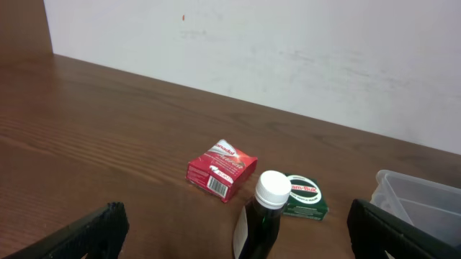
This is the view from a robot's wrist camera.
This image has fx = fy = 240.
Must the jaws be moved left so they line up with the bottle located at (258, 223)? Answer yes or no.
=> No
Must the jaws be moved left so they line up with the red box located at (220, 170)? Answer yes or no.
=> Yes
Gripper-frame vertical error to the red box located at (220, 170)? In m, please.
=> 0.116 m down
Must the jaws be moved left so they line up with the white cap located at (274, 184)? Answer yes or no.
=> No
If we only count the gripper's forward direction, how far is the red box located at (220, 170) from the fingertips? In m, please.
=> 0.190 m
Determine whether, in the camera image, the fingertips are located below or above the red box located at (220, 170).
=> Below
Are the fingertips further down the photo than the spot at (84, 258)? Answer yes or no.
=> No
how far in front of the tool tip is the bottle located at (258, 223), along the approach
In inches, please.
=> 3.3 in
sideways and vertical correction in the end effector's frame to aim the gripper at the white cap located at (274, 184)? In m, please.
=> 0.037 m to the right, 0.060 m down
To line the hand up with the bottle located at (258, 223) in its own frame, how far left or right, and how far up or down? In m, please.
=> 0.024 m to the right, 0.099 m down
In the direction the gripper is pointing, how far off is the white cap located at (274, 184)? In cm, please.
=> 9.2 cm
